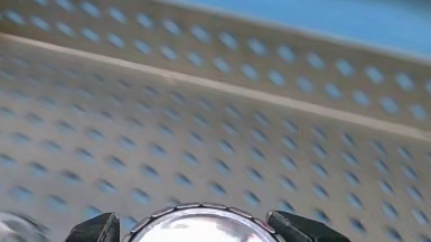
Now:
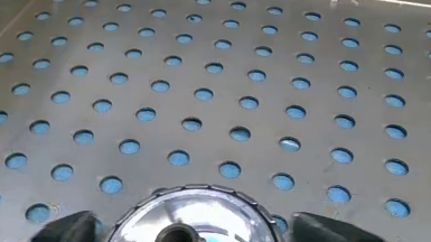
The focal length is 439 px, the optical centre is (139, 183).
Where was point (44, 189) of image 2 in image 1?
out of view
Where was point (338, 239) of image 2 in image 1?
on the gripper
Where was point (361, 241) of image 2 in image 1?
on the gripper
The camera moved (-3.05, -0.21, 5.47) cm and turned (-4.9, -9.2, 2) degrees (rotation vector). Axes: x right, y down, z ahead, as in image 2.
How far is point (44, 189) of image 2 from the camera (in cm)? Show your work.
In image 1: out of view, so can't triangulate
Estimated depth ~ 12.7 cm
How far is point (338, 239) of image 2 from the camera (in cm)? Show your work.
In image 1: it moves with the camera, so can't triangulate
Estimated depth ~ 8.4 cm
